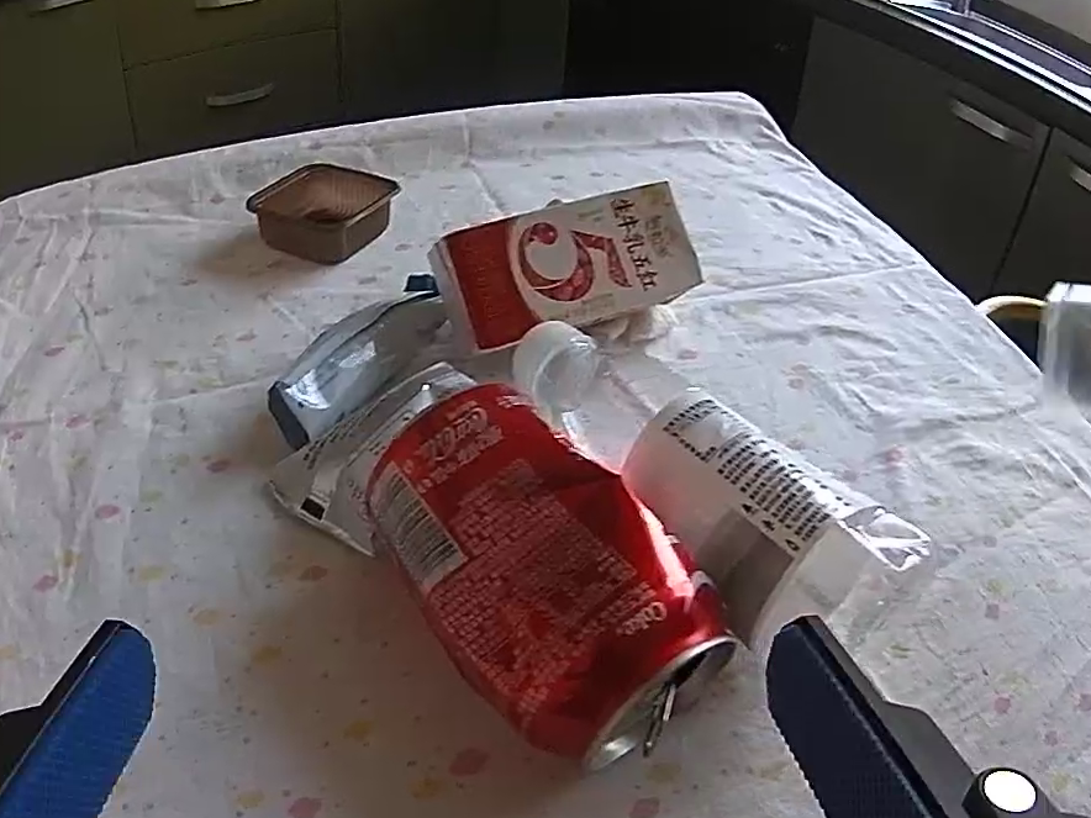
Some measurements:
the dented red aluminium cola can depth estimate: 199mm
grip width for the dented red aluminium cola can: 66mm
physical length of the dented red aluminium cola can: 113mm
